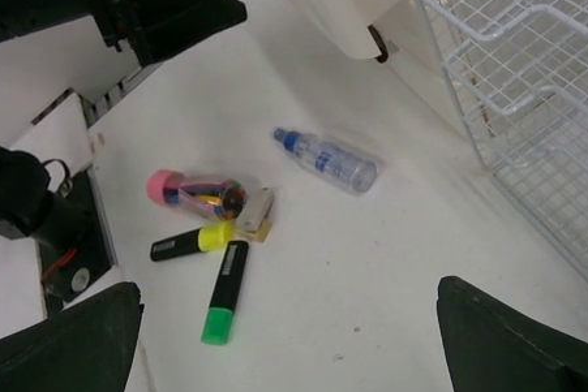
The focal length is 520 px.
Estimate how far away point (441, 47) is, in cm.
31.2
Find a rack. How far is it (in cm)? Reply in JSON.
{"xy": [586, 64], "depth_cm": 40.8}
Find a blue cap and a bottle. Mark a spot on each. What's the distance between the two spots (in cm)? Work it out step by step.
Blue cap: pixel (284, 136), depth ~ 53.5 cm
Bottle: pixel (353, 173), depth ~ 47.1 cm
Gap in the image plane ~ 8.0 cm
Depth gap = 53.5 - 47.1 = 6.4 cm
Total distance = sqrt(gap in the image plane**2 + depth gap**2) = sqrt(8.0**2 + 6.4**2) = 10.2 cm
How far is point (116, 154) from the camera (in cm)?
71.4
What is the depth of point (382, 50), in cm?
49.3
